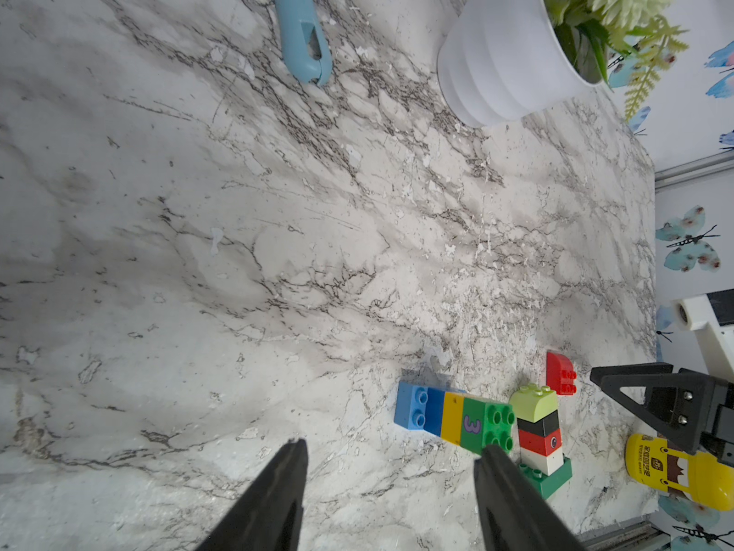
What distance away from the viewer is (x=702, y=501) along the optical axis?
39.8 centimetres

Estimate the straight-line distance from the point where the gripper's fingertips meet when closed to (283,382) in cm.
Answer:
13.6

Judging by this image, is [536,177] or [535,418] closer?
[535,418]

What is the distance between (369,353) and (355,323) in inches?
1.03

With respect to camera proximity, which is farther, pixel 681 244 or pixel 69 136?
pixel 681 244

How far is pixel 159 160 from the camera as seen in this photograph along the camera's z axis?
0.190 meters

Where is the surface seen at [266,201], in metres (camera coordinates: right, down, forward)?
(-0.068, -0.047, 0.219)

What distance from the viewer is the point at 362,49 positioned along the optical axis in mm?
273

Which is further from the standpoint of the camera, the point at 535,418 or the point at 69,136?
the point at 535,418

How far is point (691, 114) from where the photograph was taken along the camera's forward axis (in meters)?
0.576

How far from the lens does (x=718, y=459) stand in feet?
0.745

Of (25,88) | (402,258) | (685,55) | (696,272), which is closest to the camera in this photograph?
(25,88)

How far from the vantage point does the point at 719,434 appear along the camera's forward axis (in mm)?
228

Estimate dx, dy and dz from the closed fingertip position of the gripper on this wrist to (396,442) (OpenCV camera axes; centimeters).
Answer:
(1.8, 7.8, 16.0)

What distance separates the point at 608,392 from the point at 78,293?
0.404 metres

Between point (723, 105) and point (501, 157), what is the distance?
0.570 m

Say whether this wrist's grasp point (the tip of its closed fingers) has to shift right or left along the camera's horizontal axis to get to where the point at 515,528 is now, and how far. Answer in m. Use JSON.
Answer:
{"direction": "right", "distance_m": 0.023}

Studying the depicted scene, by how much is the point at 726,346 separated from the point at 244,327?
395 mm

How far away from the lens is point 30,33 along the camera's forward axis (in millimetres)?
168

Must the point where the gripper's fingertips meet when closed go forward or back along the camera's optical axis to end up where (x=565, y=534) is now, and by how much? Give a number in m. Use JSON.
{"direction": "back", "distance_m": 0.039}

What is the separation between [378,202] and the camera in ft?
0.876

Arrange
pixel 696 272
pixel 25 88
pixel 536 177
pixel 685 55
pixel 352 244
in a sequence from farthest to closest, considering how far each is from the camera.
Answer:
pixel 696 272, pixel 685 55, pixel 536 177, pixel 352 244, pixel 25 88

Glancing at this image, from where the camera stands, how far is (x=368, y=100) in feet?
0.891

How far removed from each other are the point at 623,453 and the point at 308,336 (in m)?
0.580

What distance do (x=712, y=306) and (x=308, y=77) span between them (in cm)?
39.0

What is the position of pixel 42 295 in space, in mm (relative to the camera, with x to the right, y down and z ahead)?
(-156, 9, 160)

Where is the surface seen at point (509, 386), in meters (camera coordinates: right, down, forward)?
(0.162, 0.118, 0.337)
